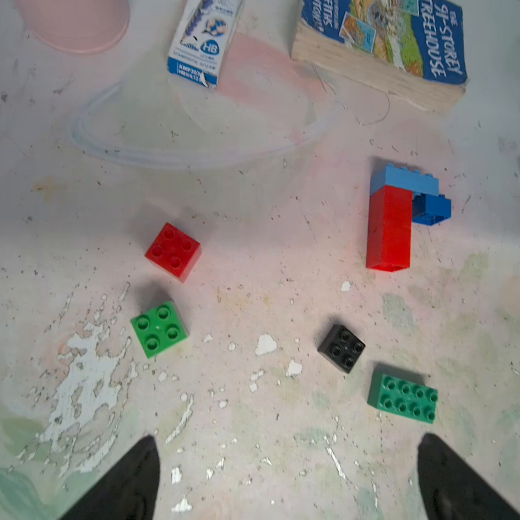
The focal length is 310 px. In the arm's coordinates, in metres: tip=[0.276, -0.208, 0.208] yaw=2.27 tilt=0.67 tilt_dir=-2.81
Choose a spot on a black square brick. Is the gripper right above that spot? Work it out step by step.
Black square brick: at (342, 347)
Where the gripper would land: (228, 357)
Offset right in the picture ≈ 0.102 m
Offset up in the picture ≈ 0.008 m
Picture right, in the arm's axes = (cos(yaw), sin(yaw)) = (cos(2.27), sin(2.27)) = (-0.644, 0.765)
Picture up, in the arm's axes = (-sin(yaw), cos(yaw)) = (-0.765, -0.644)
Move = offset right × picture right + offset up × picture up = 0.102 × (-0.644, 0.765) + 0.008 × (-0.765, -0.644) = (-0.072, 0.073) m
Target = tip + move = (0.276, -0.208) + (-0.072, 0.073) = (0.204, -0.135) m
Length of the move = √((-0.072)² + 0.073²) = 0.103 m
Lined up (within 0.02 m)? 0.103 ≥ 0.02, so no
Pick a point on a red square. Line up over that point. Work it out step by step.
Red square: at (172, 251)
Where the gripper would land: (228, 357)
Offset right in the picture ≈ -0.051 m
Offset up in the picture ≈ 0.084 m
Picture right, in the arm's axes = (cos(yaw), sin(yaw)) = (cos(2.27), sin(2.27)) = (-0.644, 0.765)
Picture up, in the arm's axes = (-sin(yaw), cos(yaw)) = (-0.765, -0.644)
Move = offset right × picture right + offset up × picture up = -0.051 × (-0.644, 0.765) + 0.084 × (-0.765, -0.644) = (-0.031, -0.093) m
Target = tip + move = (0.276, -0.208) + (-0.031, -0.093) = (0.245, -0.301) m
Length of the move = √((-0.031)² + (-0.093)²) = 0.098 m
Lined up before moving (within 0.02 m)? 0.098 ≥ 0.02, so no
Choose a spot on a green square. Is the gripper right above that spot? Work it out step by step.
Green square: at (159, 328)
Where the gripper would land: (228, 357)
Offset right in the picture ≈ -0.058 m
Offset up in the picture ≈ 0.026 m
Picture right, in the arm's axes = (cos(yaw), sin(yaw)) = (cos(2.27), sin(2.27)) = (-0.644, 0.765)
Picture up, in the arm's axes = (-sin(yaw), cos(yaw)) = (-0.765, -0.644)
Move = offset right × picture right + offset up × picture up = -0.058 × (-0.644, 0.765) + 0.026 × (-0.765, -0.644) = (0.017, -0.061) m
Target = tip + move = (0.276, -0.208) + (0.017, -0.061) = (0.293, -0.269) m
Length of the move = √(0.017² + (-0.061)²) = 0.063 m
Lined up (within 0.02 m)? 0.063 ≥ 0.02, so no
